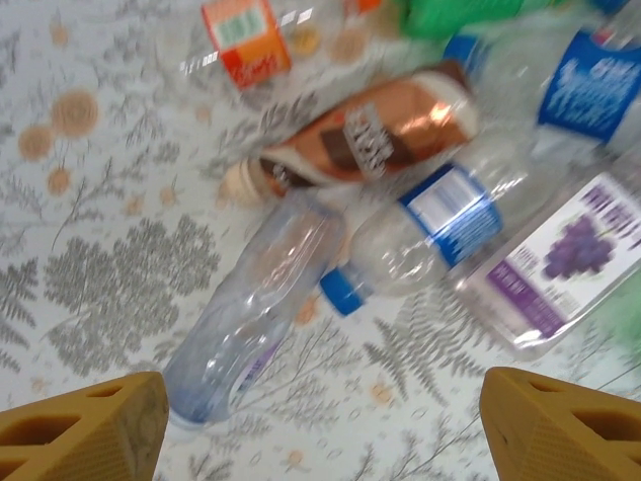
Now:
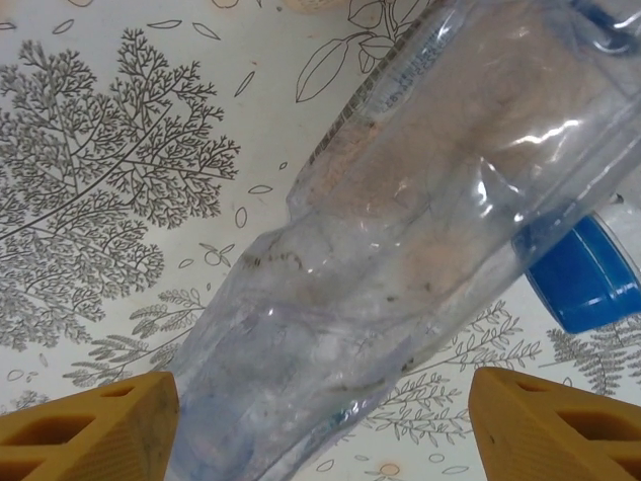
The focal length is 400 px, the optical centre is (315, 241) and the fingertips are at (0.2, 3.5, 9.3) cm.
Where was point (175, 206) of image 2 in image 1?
[189, 284]
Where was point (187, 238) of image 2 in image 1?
[192, 301]
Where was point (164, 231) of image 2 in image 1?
[182, 297]
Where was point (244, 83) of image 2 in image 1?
[224, 233]
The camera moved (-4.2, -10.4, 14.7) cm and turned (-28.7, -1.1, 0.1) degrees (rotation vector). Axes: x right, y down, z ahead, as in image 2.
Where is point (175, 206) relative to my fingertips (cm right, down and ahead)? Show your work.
Match in image 1: (189, 284)
Lens distortion: small
Corrected for the turn = (189, 284) rotated by (28.7, 1.1, -0.1) degrees = (188, 75)
Disparity in y = 75 - 206 = -131 px
Pixels from centre = 75 - 241 = -166 px
Depth = (focal length × move down - pixels from centre × move ahead) / disparity = (400 × (-10.4) - (-166) × 14.7) / (-131) = (-4160 - (-2440.2)) / (-131) = -1719.8 / (-131) = 13.1 cm
Right of the camera = (x - centre x) × depth / focal length = (175 - 315) × 13.1 / 400 = -4.6 cm
Down from the camera = (y - centre y) × depth / focal length = (206 - 241) × 13.1 / 400 = -1.1 cm
Offset = (right, down, depth) - fingertips = (-4.6, -1.1, 13.1) - (0.2, 3.5, 9.3) = (-4.8, -4.6, 3.8) cm
If I closed now, would that point be between the fingertips? no
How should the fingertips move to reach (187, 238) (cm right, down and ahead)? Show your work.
Match in image 1: (192, 301)
Lens distortion: small
Corrected for the turn = (192, 301) rotated by (28.7, 1.1, -0.1) degrees = (194, 95)
Disparity in y = 95 - 238 = -143 px
Pixels from centre = 95 - 241 = -146 px
Depth = (focal length × move down - pixels from centre × move ahead) / disparity = (400 × (-10.4) - (-146) × 14.7) / (-143) = (-4160 - (-2146.2)) / (-143) = -2013.8 / (-143) = 14.1 cm
Right of the camera = (x - centre x) × depth / focal length = (187 - 315) × 14.1 / 400 = -4.5 cm
Down from the camera = (y - centre y) × depth / focal length = (238 - 241) × 14.1 / 400 = -0.1 cm
Offset = (right, down, depth) - fingertips = (-4.5, -0.1, 14.1) - (0.2, 3.5, 9.3) = (-4.7, -3.6, 4.8) cm
If I closed now, would that point be between the fingertips? no
